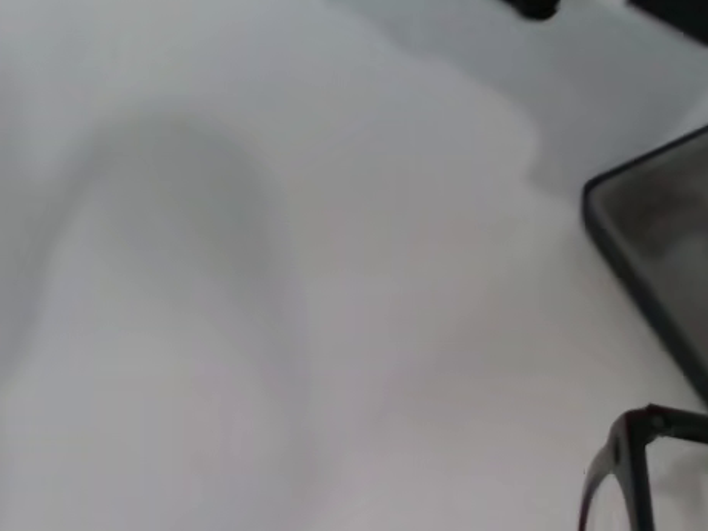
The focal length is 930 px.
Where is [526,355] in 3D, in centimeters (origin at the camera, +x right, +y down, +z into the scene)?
(5.1, 2.7, 27.5)

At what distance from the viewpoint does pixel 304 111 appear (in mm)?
328

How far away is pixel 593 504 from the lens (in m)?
0.251

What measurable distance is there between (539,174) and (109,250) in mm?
144

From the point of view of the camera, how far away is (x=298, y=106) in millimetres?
330

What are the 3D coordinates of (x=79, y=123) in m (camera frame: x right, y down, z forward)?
(-0.098, -0.051, 0.340)

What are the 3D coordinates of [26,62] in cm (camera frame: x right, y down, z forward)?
(-12.3, -7.7, 35.8)

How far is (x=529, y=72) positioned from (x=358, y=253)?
91mm

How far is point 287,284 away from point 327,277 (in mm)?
13

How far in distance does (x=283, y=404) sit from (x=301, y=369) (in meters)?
0.012

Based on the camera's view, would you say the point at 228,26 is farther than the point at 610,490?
Yes

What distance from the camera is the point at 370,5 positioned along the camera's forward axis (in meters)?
0.347

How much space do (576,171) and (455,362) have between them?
0.255 ft

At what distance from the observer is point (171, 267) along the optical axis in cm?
30.6

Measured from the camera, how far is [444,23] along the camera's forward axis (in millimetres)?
339

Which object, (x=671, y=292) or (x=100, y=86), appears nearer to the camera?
(x=671, y=292)

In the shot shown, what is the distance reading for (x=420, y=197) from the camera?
306 millimetres

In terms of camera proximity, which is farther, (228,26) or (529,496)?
(228,26)

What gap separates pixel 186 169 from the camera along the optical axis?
323 millimetres

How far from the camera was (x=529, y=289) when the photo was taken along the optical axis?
0.936ft

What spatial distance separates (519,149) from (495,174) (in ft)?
0.041
